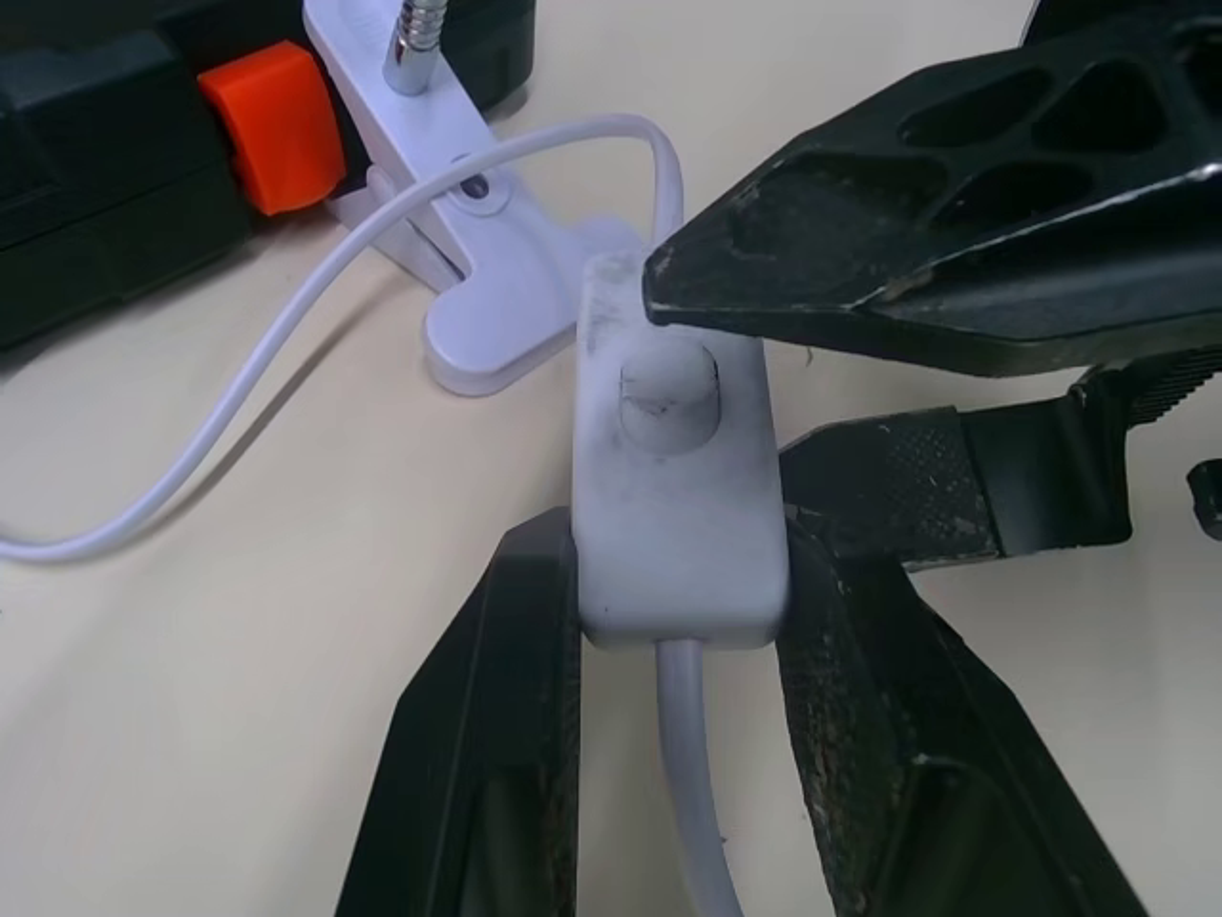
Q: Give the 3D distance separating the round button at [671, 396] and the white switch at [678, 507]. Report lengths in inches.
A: 0.5 in
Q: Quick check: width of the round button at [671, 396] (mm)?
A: 11 mm
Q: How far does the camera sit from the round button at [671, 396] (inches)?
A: 3.4 in
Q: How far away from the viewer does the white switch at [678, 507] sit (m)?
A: 0.082 m
